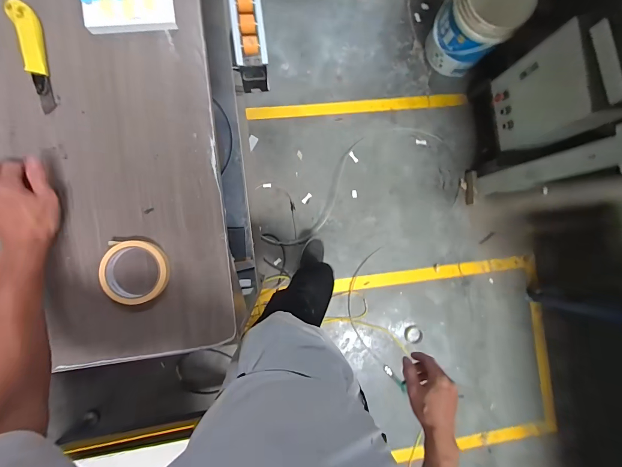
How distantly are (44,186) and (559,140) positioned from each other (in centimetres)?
149.1

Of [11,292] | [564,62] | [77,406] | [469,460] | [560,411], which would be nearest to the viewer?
[11,292]

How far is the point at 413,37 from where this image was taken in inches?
59.25

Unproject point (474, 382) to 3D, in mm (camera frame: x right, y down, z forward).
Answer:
(809, 738, 1463)

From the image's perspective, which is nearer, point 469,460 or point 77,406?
point 77,406

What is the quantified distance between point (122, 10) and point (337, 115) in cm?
105.2

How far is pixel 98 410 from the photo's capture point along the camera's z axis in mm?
1249

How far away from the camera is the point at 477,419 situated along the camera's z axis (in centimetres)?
147.3

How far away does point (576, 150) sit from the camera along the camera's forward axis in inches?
40.41

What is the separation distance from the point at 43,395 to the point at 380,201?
1371 millimetres

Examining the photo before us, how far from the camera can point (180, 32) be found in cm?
49.1

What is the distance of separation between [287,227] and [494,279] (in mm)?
1080

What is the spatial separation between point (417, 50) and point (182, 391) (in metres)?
2.003

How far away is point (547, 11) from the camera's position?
1237 millimetres

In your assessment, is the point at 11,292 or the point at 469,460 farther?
the point at 469,460

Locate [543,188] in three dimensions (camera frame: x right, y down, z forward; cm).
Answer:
(122.1, -23.6, 156.8)

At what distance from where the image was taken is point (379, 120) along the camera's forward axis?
1459 mm

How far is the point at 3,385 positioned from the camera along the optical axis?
0.968 feet

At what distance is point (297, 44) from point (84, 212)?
1.357 m

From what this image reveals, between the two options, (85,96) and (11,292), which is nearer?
(11,292)

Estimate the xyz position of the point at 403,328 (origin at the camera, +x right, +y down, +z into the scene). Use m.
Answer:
(0.454, 0.467, 1.449)

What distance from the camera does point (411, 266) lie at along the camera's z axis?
1482 mm

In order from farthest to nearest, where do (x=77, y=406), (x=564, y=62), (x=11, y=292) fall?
1. (x=77, y=406)
2. (x=564, y=62)
3. (x=11, y=292)
